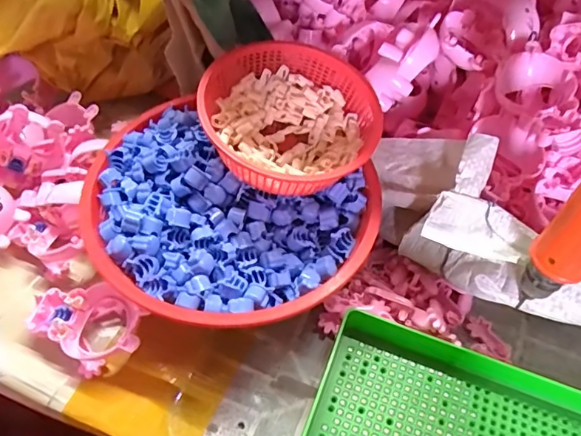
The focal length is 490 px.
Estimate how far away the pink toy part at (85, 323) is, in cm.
38.0
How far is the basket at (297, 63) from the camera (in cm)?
39.1
